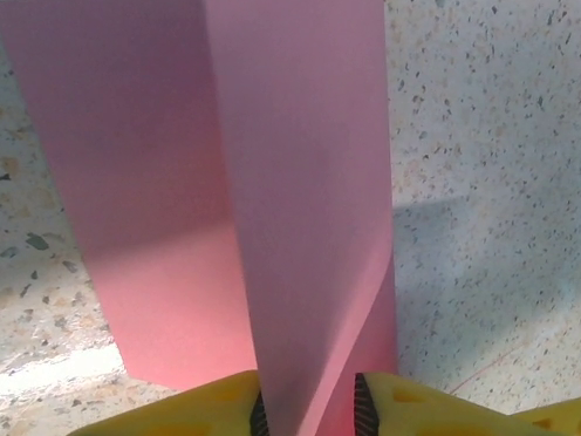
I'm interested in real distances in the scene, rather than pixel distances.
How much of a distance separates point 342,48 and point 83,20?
0.06 meters

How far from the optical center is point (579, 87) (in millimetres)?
198

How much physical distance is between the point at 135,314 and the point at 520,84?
16.4cm

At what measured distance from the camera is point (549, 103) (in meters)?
0.19

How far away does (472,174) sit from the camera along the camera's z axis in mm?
177

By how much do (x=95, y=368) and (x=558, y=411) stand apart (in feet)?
0.47

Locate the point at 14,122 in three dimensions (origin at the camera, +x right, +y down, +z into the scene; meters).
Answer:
(-0.059, -0.020, 0.099)

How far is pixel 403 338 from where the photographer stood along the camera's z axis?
182mm

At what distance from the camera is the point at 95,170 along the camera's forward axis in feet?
0.36

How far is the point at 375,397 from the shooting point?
7.4cm

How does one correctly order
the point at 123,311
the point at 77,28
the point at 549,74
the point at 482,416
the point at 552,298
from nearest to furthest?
1. the point at 482,416
2. the point at 77,28
3. the point at 123,311
4. the point at 549,74
5. the point at 552,298

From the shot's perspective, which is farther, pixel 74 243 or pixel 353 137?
pixel 353 137

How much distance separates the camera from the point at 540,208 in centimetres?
20.8

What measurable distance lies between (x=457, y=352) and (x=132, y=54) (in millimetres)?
179

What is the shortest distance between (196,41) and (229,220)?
4.7cm

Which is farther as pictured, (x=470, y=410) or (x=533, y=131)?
(x=533, y=131)

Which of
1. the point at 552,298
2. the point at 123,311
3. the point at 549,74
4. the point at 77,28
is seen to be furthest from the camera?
the point at 552,298

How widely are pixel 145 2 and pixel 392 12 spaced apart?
2.91 inches

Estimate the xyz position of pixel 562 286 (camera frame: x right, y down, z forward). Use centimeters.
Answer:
(14.7, 3.7, 23.8)

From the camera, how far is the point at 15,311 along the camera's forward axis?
108 mm

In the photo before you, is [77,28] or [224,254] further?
[224,254]

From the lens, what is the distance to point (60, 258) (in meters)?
0.11

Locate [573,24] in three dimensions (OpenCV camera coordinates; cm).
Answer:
(11.8, -8.1, 18.4)
